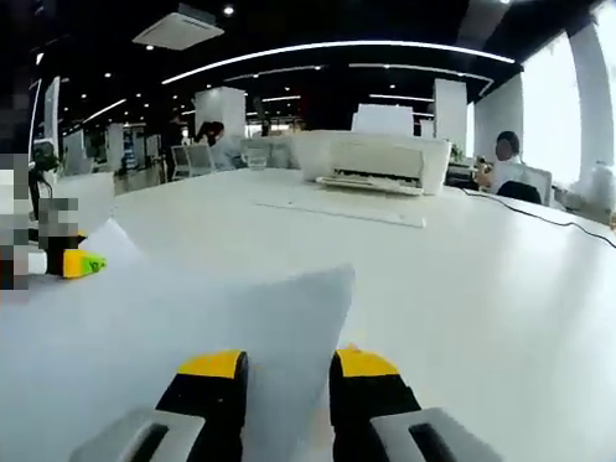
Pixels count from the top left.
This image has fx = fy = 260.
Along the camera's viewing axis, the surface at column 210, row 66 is 4.00 m out.
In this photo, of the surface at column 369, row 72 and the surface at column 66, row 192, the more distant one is the surface at column 369, row 72.
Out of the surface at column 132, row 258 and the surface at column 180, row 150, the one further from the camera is the surface at column 180, row 150.
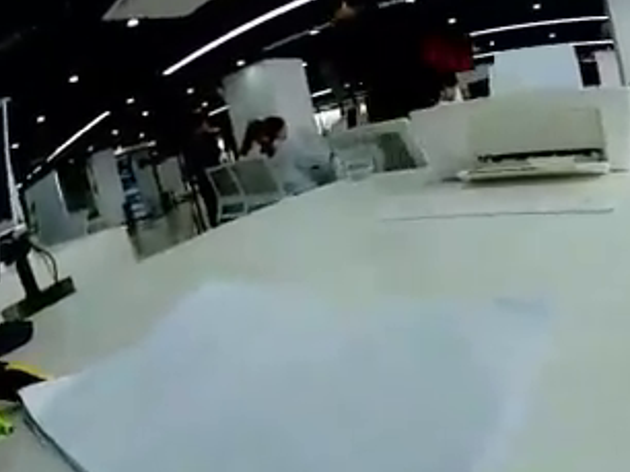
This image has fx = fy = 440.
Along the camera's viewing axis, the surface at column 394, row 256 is 0.40 m out.
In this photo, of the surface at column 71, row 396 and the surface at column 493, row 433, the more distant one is the surface at column 71, row 396.
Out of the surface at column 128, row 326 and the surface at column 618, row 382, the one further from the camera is the surface at column 128, row 326.
